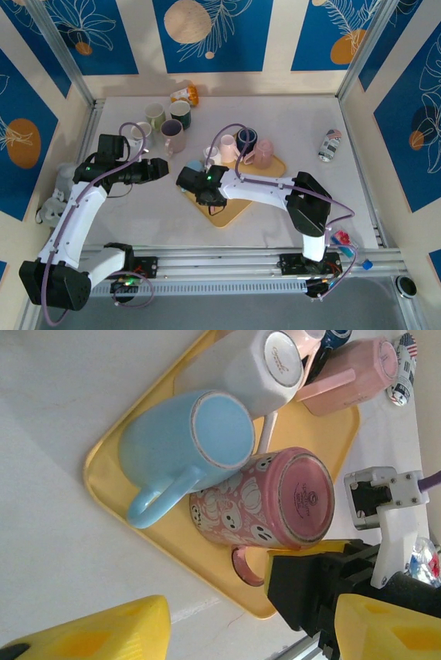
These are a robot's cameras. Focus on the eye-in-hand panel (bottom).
How wide should I open the fingers to get around the pink mug at x=263, y=505?
Options: 11cm | 7cm | 3cm | 5cm
Answer: 7cm
How long is the pink mug at x=263, y=505 in actual size?
Options: 13cm | 27cm
Answer: 13cm
What's farther from the viewpoint: the pink mug at x=263, y=505 or the yellow tray at x=332, y=443?
Options: the yellow tray | the pink mug
Answer: the yellow tray
For this image, determine the depth of the light blue mug at x=185, y=443.
Options: 36cm | 20cm
Answer: 20cm
If you stretched a string from the light blue mug at x=185, y=443 straight to the white mug at x=255, y=358, how long would it be?
Options: 17cm | 9cm
Answer: 9cm
